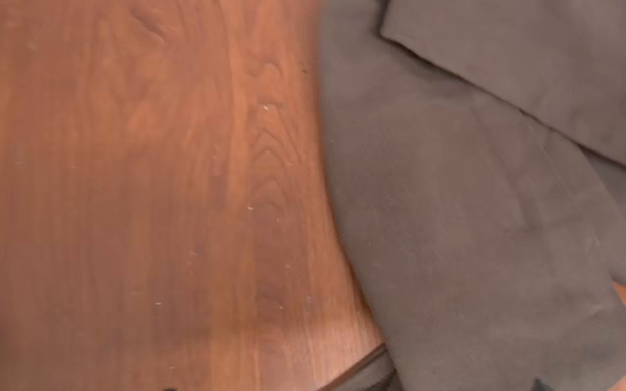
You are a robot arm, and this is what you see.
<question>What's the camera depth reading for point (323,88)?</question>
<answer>roughly 10.8in</answer>
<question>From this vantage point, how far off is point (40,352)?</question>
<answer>roughly 9.2in</answer>
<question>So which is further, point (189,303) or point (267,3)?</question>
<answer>point (267,3)</answer>
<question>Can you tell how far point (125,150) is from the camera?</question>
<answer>roughly 10.6in</answer>
